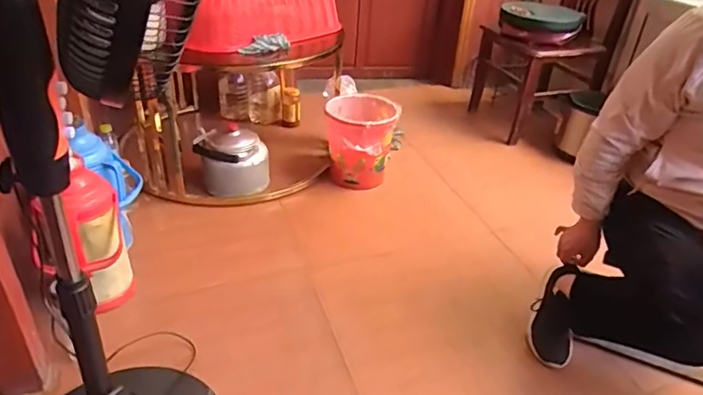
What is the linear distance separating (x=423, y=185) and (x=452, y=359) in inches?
32.24

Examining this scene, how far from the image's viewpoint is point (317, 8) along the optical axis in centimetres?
162.4

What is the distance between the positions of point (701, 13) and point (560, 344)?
711 millimetres

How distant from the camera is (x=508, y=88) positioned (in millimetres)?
2489

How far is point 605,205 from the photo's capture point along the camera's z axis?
42.09 inches

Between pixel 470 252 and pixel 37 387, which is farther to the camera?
pixel 470 252

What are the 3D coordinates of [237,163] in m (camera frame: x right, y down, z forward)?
(-0.346, -0.104, 1.530)

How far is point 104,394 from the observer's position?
781 millimetres

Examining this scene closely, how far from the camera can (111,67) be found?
0.392 meters

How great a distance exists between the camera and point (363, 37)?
2.556 meters

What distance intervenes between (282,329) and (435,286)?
16.79 inches

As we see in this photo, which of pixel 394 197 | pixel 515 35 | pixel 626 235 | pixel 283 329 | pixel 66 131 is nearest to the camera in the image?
pixel 66 131

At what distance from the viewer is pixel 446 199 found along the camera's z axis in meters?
1.798

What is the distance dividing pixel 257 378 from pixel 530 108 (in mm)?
1544

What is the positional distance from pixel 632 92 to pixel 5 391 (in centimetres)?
132.9

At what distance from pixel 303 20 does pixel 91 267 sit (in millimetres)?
1037

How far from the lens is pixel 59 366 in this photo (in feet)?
3.489

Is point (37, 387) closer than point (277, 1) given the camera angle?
Yes

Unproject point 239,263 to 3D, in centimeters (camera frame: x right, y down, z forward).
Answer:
(-30.2, 17.8, 136.8)

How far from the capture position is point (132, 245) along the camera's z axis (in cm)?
137.5

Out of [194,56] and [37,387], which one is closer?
[37,387]

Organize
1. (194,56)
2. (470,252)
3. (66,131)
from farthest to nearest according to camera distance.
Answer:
(470,252) → (194,56) → (66,131)

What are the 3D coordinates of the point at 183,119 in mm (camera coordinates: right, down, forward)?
(-681, -316, 2048)
